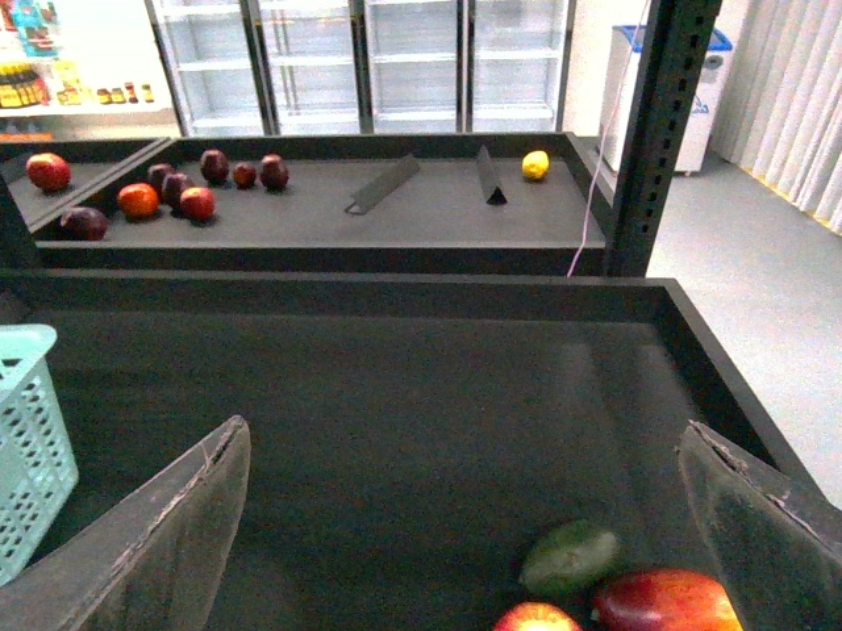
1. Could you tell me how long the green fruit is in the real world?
It's 9.7 cm long.
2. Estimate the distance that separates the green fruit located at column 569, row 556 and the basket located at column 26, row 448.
I'd say 49.9 cm.
